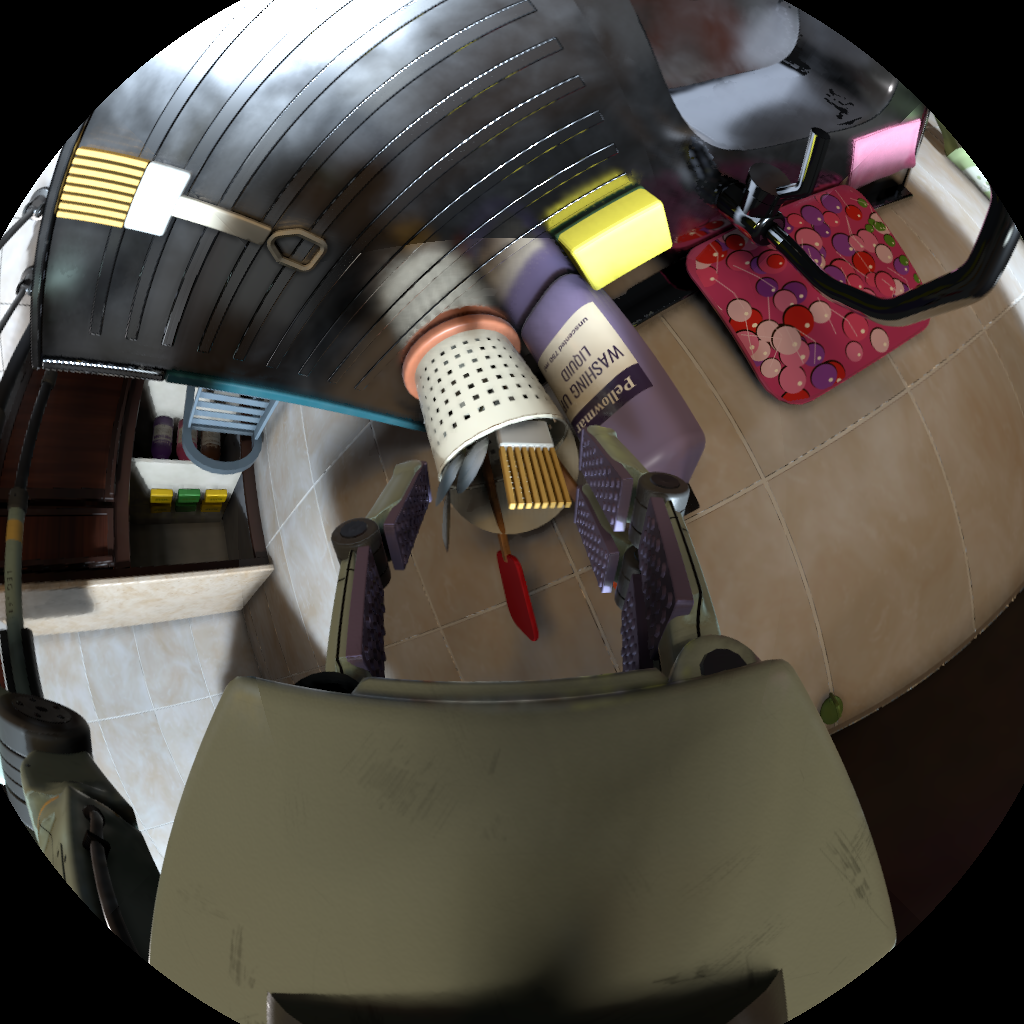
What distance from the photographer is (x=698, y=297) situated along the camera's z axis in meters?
0.332

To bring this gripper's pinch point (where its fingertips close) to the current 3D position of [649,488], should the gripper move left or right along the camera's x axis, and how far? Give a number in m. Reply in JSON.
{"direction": "right", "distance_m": 0.039}

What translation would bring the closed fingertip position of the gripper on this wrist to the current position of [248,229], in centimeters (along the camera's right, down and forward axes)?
(-15.7, -16.6, -1.3)

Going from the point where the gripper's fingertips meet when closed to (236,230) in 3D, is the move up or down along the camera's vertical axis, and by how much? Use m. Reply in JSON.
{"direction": "up", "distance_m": 0.164}

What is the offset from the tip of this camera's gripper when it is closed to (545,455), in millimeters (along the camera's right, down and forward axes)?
(28, -37, 130)

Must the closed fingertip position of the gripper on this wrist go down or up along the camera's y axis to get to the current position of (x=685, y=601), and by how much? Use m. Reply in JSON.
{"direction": "down", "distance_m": 0.021}

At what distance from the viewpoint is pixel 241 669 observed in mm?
978

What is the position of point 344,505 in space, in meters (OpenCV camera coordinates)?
(-0.343, -0.013, 0.660)

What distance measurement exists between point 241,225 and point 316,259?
63 millimetres

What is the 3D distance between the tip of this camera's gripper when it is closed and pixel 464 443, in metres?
0.151

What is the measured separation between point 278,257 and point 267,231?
0.076 feet

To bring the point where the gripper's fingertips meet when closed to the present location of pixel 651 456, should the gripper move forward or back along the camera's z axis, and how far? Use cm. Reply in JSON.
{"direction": "forward", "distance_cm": 12.4}

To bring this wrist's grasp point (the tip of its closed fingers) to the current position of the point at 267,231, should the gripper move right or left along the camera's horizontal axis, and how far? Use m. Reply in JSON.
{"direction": "left", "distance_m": 0.148}

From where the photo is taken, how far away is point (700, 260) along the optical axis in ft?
0.909

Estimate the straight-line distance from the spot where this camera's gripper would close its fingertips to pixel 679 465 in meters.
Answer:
0.181

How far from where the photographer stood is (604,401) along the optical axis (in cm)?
27.7

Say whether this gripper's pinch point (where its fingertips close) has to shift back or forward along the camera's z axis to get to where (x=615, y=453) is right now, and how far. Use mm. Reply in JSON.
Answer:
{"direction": "back", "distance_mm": 24}

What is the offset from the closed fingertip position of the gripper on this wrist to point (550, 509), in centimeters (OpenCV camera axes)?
(4.5, 0.3, 25.2)

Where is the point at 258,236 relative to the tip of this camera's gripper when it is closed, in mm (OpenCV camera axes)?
(-154, -165, -4)
